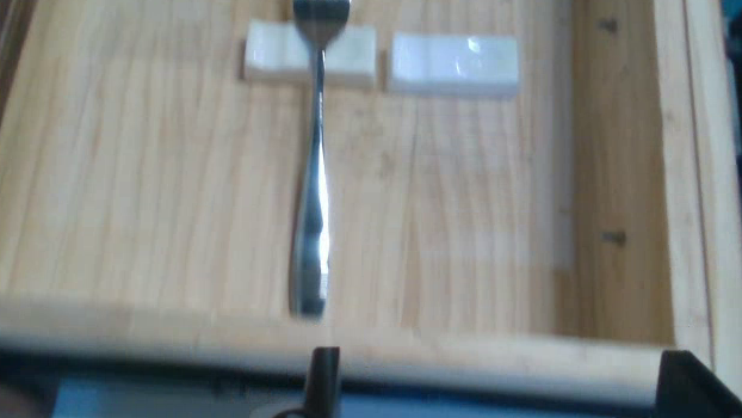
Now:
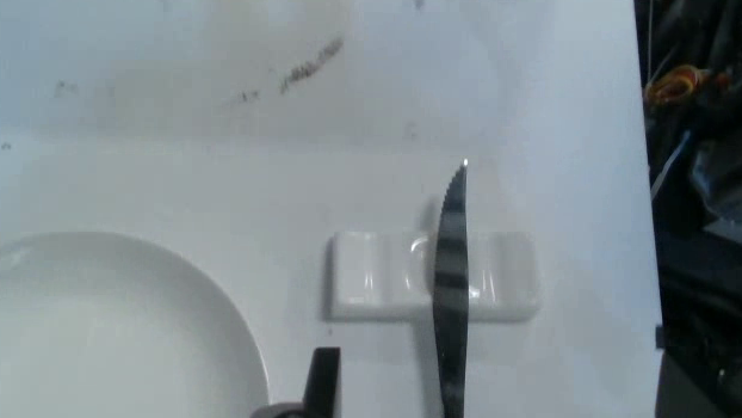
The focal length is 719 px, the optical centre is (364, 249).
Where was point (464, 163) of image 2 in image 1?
out of view
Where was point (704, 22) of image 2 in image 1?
out of view
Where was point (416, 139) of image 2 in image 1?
out of view
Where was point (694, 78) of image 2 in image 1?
out of view
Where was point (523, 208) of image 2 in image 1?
out of view
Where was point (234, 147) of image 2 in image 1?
out of view
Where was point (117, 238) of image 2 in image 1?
out of view
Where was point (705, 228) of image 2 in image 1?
out of view
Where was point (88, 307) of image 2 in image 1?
out of view
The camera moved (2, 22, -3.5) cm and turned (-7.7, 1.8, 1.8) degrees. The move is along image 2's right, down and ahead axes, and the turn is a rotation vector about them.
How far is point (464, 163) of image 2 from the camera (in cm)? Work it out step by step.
Same point in image 1: out of view, so can't triangulate
Estimated depth ~ 39.0 cm
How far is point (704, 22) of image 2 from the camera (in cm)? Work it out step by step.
Same point in image 1: out of view, so can't triangulate
Estimated depth ~ 71.5 cm
